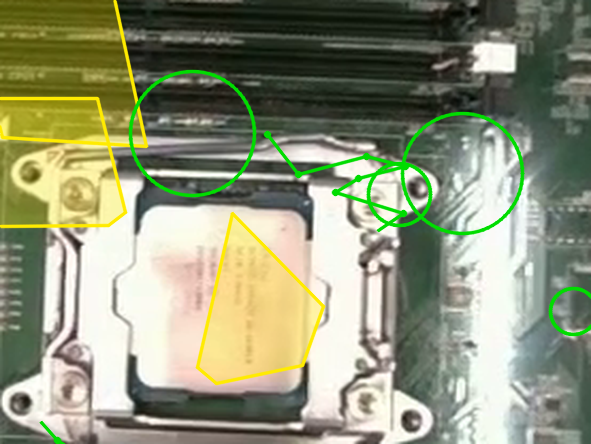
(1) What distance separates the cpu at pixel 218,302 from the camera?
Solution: The cpu at pixel 218,302 sits about 197 mm away.
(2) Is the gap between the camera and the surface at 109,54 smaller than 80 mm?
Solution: No.
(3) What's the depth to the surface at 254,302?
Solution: It's about 199 mm away.
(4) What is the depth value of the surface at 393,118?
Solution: 210 mm.
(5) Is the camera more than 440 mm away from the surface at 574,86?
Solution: No.
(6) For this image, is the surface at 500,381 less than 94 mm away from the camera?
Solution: No.
